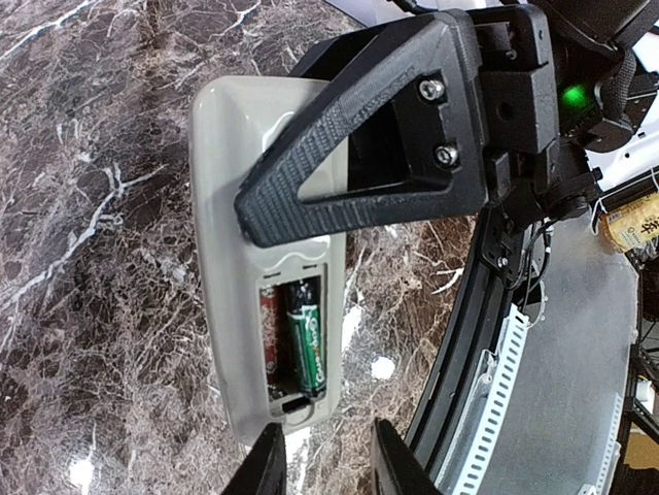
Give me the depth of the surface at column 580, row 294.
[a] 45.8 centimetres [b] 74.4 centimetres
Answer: [a] 45.8 centimetres
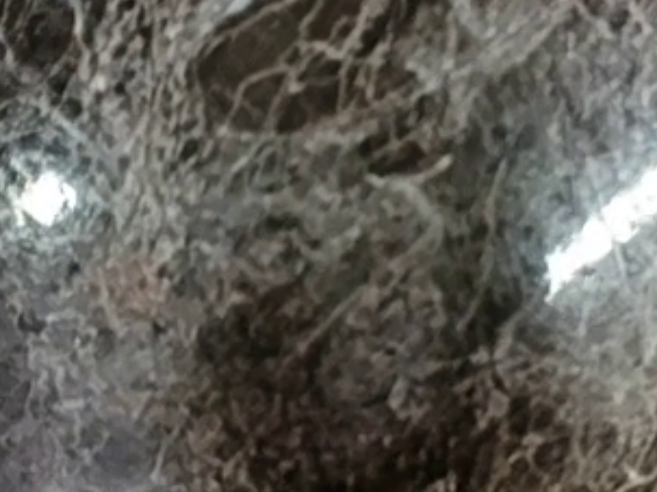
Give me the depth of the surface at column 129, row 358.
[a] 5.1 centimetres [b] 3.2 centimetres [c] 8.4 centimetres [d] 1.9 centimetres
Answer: [c] 8.4 centimetres
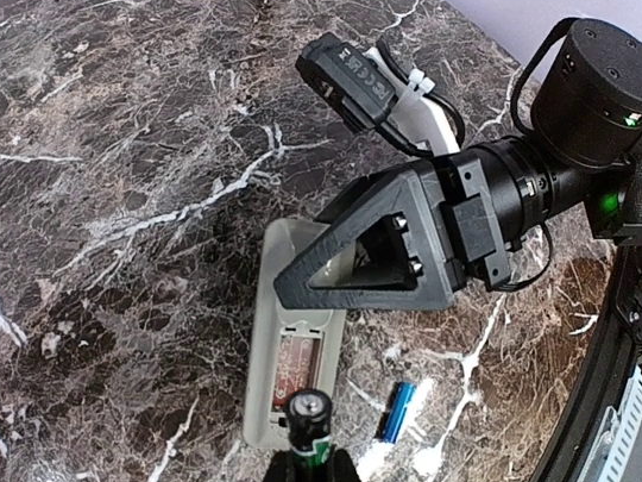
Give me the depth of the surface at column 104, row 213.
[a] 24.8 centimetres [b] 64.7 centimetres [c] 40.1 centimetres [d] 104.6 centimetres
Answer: [a] 24.8 centimetres
